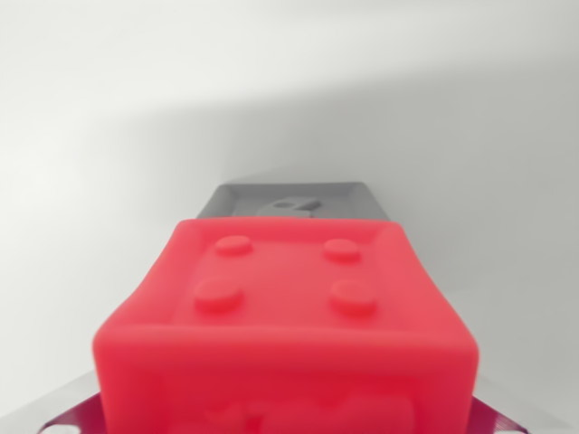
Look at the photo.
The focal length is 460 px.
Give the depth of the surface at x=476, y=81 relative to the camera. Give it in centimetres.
15.7
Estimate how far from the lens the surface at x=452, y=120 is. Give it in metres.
0.161
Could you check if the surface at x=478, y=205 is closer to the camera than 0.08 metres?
no
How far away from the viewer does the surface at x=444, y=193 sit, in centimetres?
16.9
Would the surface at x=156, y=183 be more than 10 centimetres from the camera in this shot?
yes
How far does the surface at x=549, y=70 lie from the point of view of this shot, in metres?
0.156
